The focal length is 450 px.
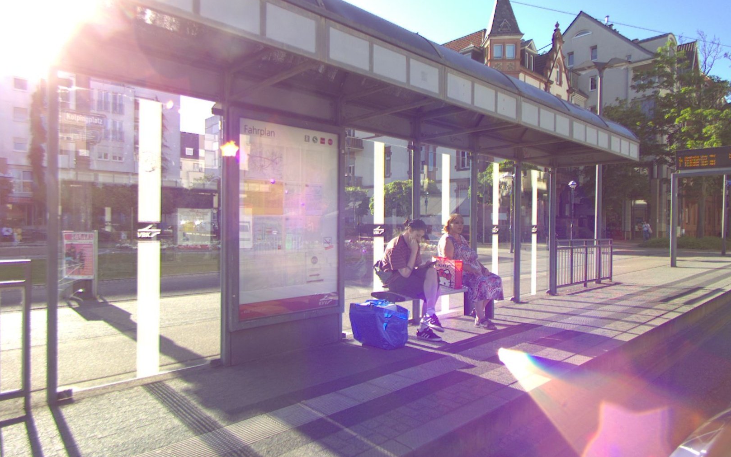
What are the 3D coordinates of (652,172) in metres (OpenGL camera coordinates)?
(25.04, 4.73, -41.25)

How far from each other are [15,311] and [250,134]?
6058mm

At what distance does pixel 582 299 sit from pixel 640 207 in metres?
50.0

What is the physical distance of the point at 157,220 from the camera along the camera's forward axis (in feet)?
11.3

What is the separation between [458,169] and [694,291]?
3102cm

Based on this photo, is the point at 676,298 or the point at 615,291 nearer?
the point at 676,298

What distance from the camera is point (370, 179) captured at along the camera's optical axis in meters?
45.9

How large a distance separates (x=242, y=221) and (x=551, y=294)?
20.2ft

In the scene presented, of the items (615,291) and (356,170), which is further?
(356,170)

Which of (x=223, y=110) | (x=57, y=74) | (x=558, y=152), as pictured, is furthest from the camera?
(x=558, y=152)

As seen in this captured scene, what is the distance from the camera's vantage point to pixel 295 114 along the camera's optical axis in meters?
4.35

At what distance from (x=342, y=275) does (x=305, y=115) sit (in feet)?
5.29

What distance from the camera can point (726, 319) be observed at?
23.5 feet

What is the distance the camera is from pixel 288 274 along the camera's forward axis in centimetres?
428

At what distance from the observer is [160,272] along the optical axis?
11.3 ft

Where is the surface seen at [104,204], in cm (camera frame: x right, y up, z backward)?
(-1726, 151, -2847)

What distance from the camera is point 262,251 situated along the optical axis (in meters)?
4.09

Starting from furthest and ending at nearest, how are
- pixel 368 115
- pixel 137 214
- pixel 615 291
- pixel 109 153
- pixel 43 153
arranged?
pixel 109 153 > pixel 43 153 > pixel 615 291 > pixel 368 115 > pixel 137 214

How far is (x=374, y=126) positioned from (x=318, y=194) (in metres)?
1.15

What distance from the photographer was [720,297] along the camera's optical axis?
7.92 m

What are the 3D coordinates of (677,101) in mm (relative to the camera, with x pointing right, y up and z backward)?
(18493, 7286, -28031)

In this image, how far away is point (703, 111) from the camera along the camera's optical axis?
2603 cm

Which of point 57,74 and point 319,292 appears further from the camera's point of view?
point 319,292
